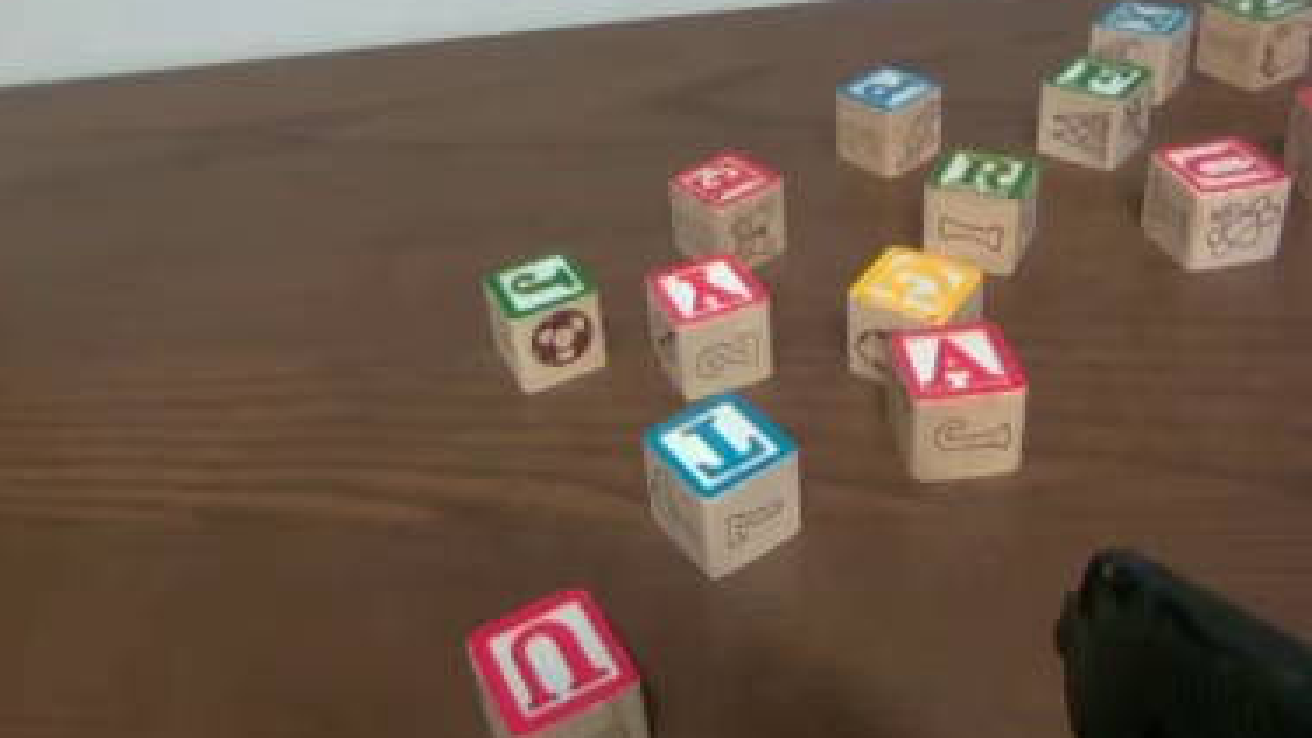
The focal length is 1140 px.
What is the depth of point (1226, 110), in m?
0.442
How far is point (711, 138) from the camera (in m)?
0.492
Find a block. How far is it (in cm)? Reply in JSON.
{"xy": [551, 666], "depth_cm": 24.7}
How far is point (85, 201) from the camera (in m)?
0.543
